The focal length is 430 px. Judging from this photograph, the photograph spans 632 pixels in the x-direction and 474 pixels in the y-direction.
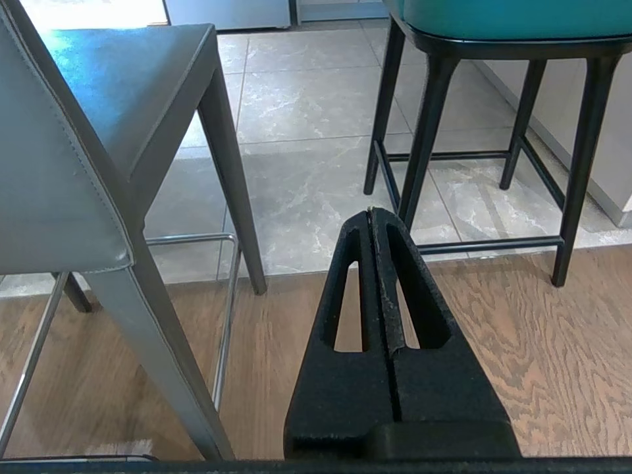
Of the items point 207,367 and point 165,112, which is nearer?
point 165,112

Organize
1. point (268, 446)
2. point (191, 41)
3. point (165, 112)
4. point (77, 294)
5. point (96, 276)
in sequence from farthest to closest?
1. point (77, 294)
2. point (268, 446)
3. point (191, 41)
4. point (165, 112)
5. point (96, 276)

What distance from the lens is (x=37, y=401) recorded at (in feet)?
2.731

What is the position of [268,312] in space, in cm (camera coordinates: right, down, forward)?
(-10.4, 16.7, 95.2)

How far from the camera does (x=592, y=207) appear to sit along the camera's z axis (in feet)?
3.770

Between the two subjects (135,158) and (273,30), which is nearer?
(135,158)

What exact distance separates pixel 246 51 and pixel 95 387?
5.627 ft

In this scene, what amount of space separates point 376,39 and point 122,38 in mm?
1838

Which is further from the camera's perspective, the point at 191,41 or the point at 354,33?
the point at 354,33

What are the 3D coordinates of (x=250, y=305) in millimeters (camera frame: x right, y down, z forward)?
(-146, 155, 970)

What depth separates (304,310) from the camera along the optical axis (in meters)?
0.953

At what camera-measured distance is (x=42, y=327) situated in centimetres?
77.4

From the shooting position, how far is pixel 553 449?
71.7cm

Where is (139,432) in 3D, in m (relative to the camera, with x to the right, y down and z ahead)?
(-0.315, 0.351, 0.776)

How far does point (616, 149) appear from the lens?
3.228 ft

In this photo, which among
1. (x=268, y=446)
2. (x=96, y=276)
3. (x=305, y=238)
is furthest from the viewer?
(x=305, y=238)

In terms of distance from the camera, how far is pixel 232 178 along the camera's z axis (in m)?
0.729

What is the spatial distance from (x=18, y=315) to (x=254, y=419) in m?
0.604

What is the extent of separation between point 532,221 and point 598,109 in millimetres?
465

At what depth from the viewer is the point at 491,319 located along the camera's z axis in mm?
906

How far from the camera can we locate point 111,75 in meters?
0.459

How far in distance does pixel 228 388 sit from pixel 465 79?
1.565 m

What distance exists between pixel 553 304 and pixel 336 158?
2.511ft
